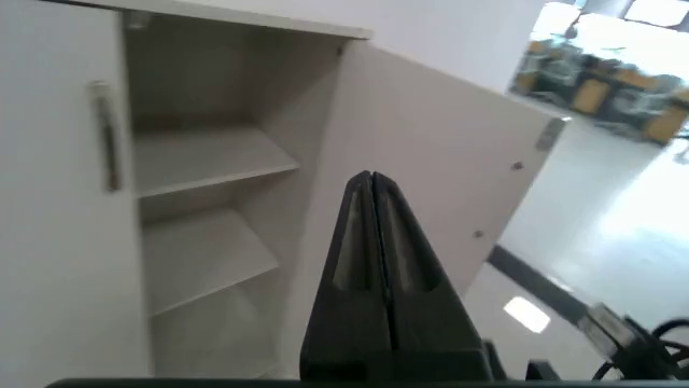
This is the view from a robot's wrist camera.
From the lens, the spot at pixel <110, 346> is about 0.427 metres away.
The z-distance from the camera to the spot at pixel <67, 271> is 0.352 metres.
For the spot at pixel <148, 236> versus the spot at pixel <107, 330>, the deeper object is the spot at pixel <148, 236>.
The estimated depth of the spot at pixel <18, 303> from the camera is 0.327 metres.
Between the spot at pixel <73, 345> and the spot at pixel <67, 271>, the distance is 0.100 metres.
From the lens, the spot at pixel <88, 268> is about 0.369 metres away.
